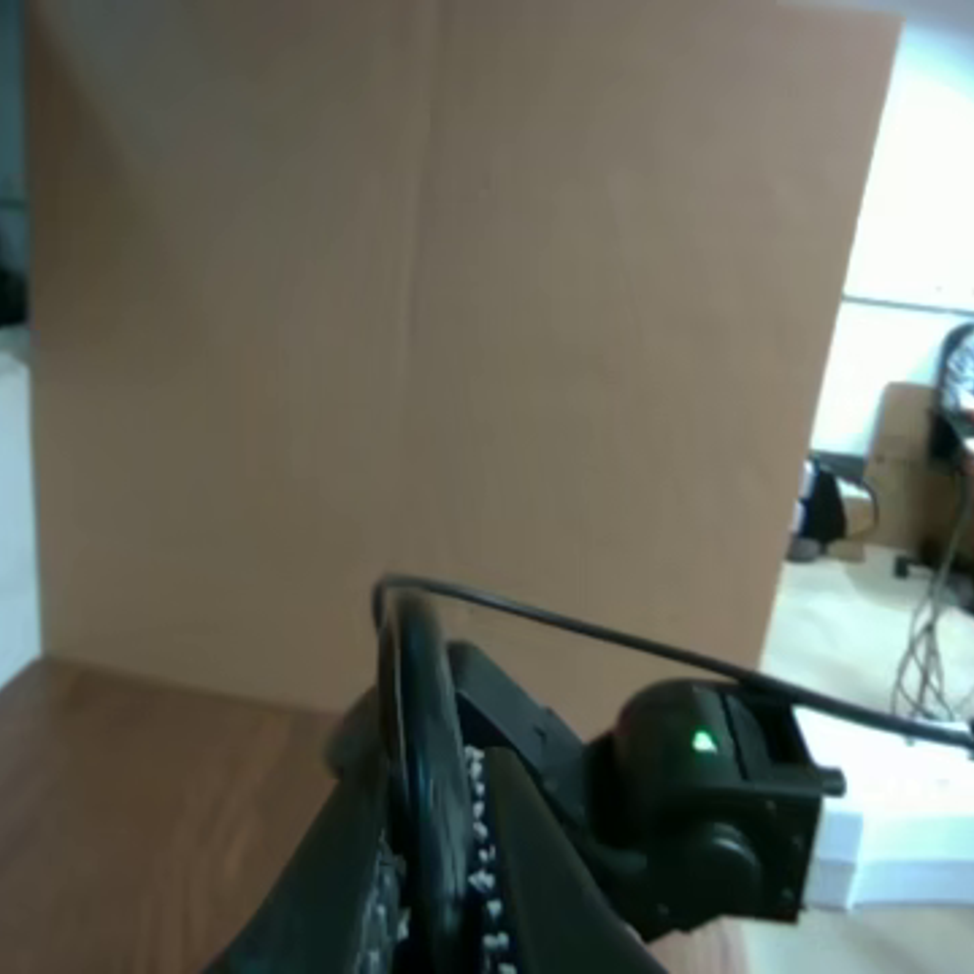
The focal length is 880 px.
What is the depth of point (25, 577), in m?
1.018
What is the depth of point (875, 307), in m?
3.544
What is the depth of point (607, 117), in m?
0.803
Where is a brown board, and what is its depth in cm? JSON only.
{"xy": [445, 231], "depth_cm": 85.3}
